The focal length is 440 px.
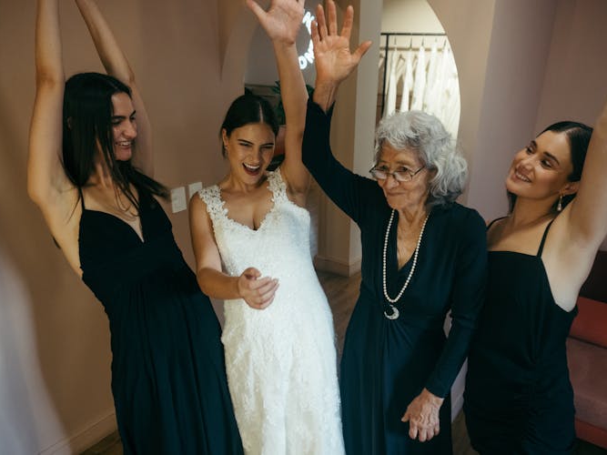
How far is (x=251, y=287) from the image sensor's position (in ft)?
3.70

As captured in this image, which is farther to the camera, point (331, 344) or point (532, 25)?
point (532, 25)

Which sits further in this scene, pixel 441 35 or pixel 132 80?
pixel 441 35

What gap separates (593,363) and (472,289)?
4.83 feet

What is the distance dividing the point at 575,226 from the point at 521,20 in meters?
1.04

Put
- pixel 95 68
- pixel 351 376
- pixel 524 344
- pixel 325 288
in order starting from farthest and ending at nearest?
pixel 325 288 > pixel 95 68 > pixel 351 376 > pixel 524 344

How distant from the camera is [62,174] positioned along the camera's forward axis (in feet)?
4.14

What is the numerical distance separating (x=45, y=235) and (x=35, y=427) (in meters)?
0.87

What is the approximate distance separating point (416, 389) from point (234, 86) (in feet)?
5.90

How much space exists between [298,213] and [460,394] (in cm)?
148

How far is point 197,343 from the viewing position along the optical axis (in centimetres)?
148

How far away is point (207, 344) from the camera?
1497mm

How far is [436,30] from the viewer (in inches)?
169

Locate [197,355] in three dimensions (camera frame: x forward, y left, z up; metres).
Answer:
(1.47, 0.36, -0.43)

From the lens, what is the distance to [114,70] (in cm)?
149

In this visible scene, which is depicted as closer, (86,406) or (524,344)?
(524,344)

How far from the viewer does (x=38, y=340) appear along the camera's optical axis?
1.85 metres

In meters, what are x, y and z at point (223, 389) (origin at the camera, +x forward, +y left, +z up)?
(1.51, 0.28, -0.56)

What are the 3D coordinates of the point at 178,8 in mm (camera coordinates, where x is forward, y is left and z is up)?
(2040, 581, 1021)

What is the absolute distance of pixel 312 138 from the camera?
4.30 feet

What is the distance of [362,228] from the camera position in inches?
55.6

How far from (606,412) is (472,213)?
140 cm

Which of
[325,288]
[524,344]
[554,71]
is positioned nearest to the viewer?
[524,344]
